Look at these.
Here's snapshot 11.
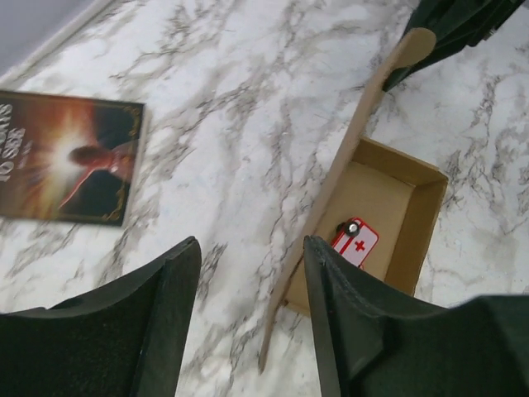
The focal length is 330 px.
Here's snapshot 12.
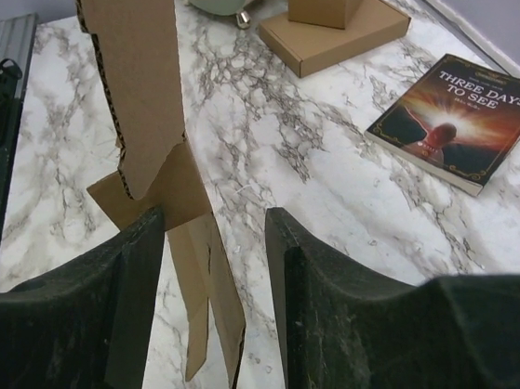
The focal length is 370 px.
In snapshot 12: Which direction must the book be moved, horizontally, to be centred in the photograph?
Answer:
Left.
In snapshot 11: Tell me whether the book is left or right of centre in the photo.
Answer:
Left.
